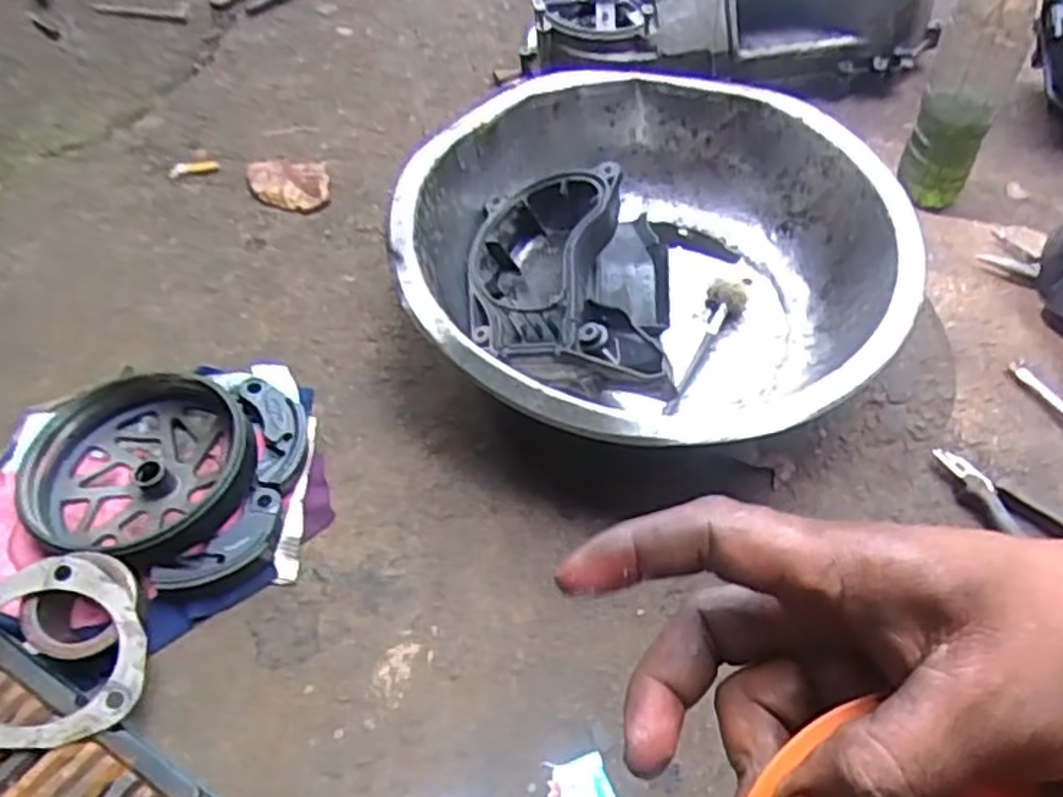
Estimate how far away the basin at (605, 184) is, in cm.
59.9
